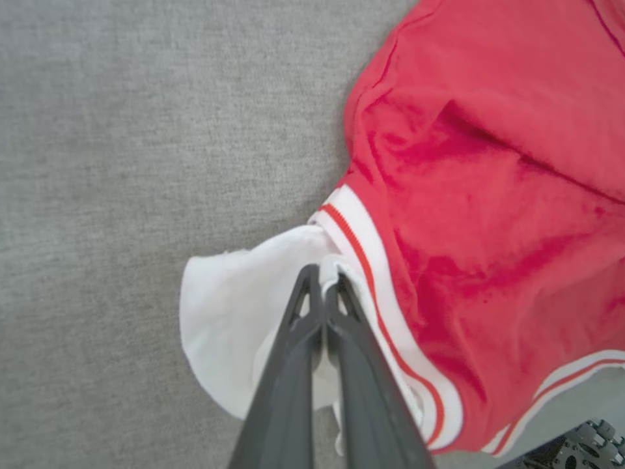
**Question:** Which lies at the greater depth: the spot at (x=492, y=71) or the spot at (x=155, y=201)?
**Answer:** the spot at (x=492, y=71)

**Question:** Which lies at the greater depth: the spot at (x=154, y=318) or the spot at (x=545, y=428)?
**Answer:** the spot at (x=545, y=428)

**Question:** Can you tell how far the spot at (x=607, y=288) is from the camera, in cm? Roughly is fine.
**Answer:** 17 centimeters

